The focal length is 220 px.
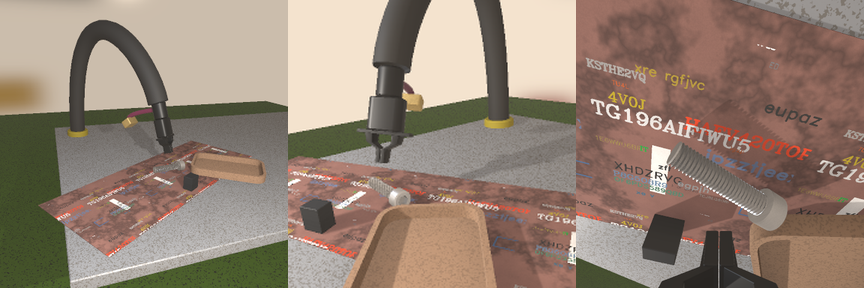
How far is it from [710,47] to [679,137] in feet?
0.233

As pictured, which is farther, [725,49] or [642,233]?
[642,233]

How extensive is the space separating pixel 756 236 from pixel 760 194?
6.2cm

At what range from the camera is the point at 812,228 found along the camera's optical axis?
200 mm

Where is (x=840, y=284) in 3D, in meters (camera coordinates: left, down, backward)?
(-0.160, 0.187, -0.296)

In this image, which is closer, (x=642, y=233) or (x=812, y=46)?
(x=812, y=46)

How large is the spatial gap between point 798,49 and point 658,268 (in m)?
0.368

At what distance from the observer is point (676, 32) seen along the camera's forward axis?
0.121 meters

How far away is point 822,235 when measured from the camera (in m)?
0.194

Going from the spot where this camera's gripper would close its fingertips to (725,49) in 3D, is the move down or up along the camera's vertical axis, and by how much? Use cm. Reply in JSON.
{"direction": "up", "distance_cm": 11.6}

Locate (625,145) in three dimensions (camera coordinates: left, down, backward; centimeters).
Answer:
(7.8, 0.1, -18.1)

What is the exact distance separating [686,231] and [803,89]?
20.8 cm

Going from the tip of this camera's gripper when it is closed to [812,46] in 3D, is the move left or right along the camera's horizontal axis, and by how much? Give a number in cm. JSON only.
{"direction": "right", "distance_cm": 5.0}

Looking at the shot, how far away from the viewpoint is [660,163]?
19.0cm

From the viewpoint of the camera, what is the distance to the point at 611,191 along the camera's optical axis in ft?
0.741

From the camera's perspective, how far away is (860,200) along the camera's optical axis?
0.628ft

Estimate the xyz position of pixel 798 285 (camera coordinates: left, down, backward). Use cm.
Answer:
(-11.2, 20.1, -31.4)

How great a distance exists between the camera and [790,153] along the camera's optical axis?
0.548ft

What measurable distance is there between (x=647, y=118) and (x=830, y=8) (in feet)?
0.420

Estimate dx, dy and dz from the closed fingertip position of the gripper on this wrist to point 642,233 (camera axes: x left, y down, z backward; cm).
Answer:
(9.8, 5.1, -14.4)

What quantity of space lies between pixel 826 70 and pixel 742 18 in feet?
0.180

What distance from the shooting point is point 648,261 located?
1.101 feet

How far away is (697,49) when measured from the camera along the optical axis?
126mm
